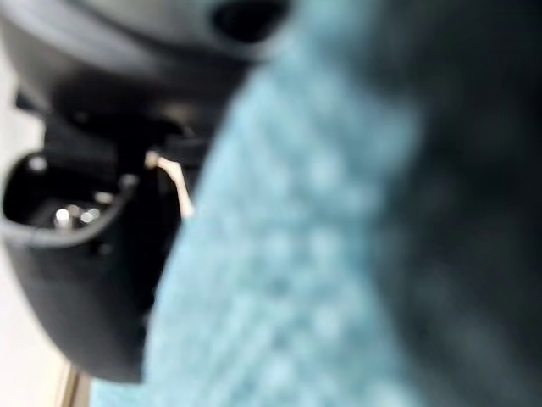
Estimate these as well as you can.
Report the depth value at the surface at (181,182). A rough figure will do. 75 mm
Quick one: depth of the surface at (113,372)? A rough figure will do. 68 mm
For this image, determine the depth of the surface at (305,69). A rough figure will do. 38 mm
